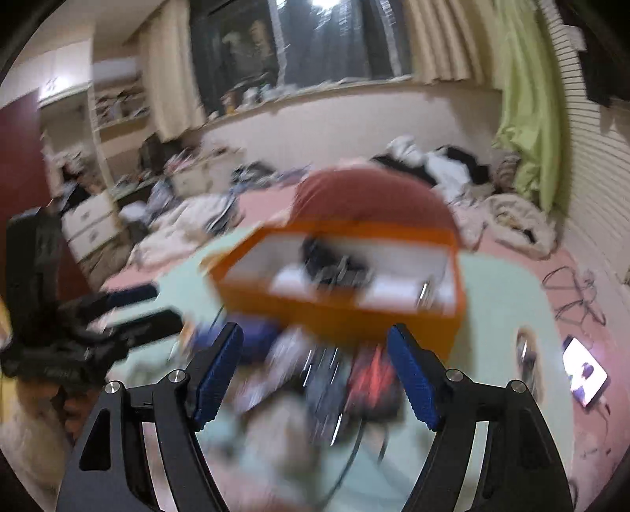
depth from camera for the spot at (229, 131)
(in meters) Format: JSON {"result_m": 1.598}
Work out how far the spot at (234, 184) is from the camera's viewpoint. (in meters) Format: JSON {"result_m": 1.583}
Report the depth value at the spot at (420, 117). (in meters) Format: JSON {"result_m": 1.092}
